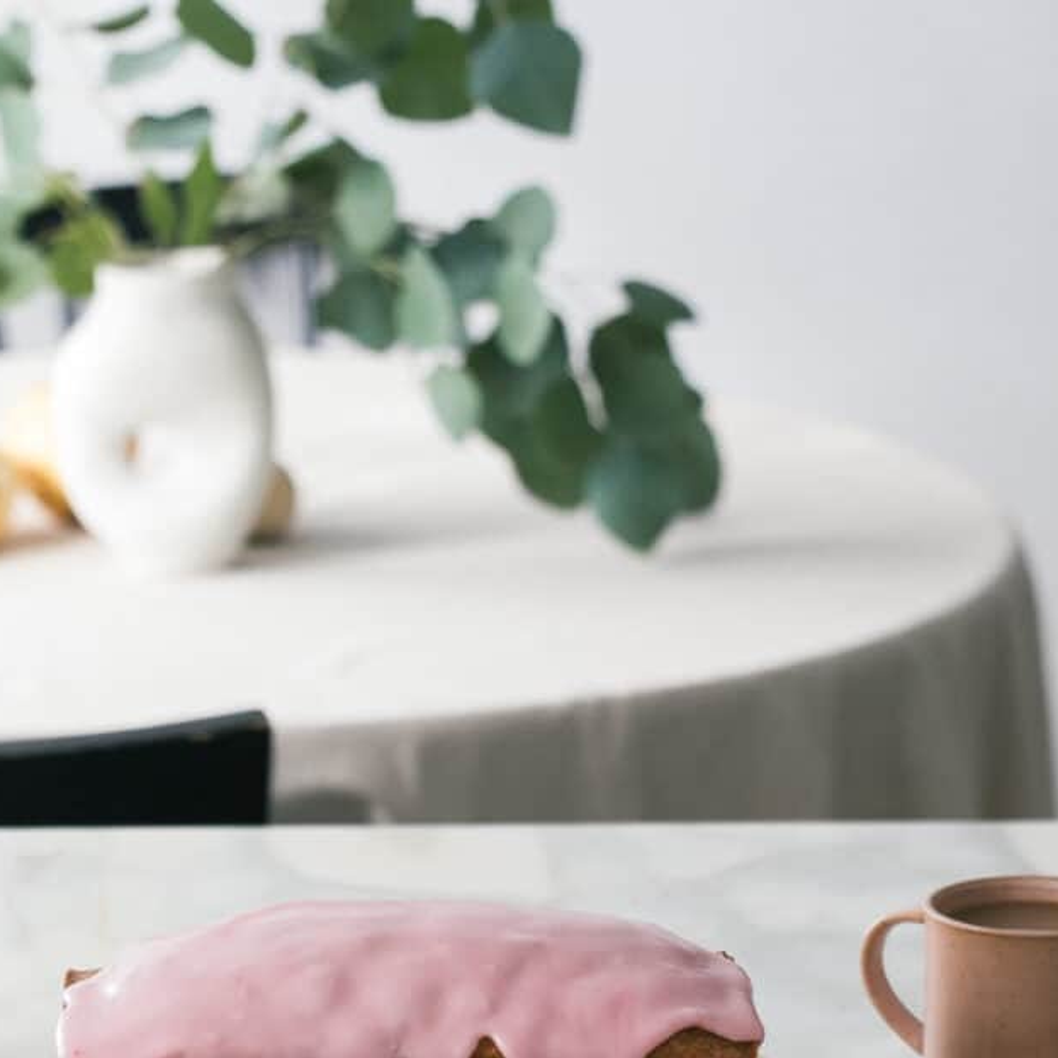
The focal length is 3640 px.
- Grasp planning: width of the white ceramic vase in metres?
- 0.15m
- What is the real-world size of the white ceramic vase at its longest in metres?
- 0.21m
